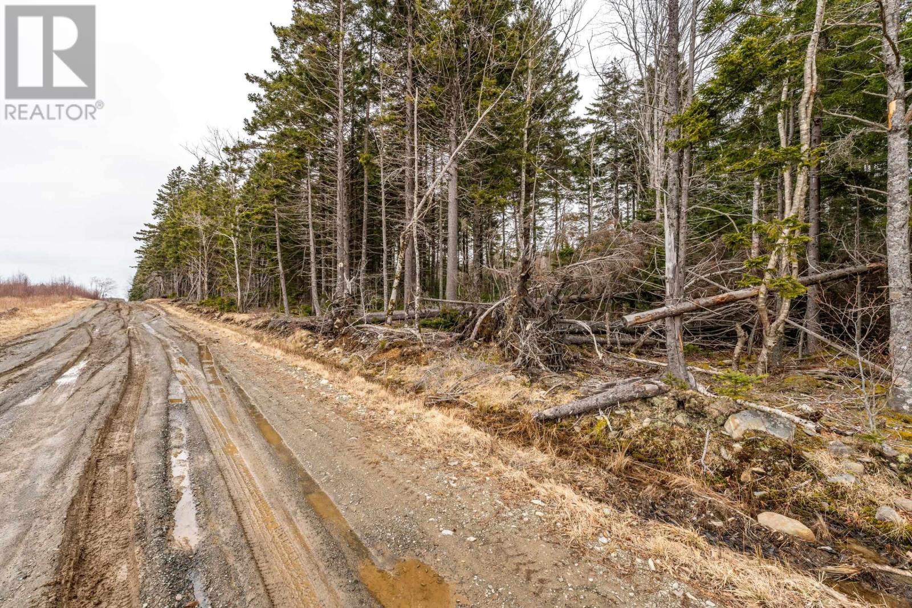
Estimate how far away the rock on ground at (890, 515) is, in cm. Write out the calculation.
Opposite edges: (875, 515), (905, 521)
True size ≈ 27.9 cm
Apparent size = √((905 − 875)² + (521 − 515)²) = 31 px
Focal length ≈ 330 px
Depth = focal length × true size ÷ apparent size = 330 × 27.9 ÷ 31 = 297.0 cm
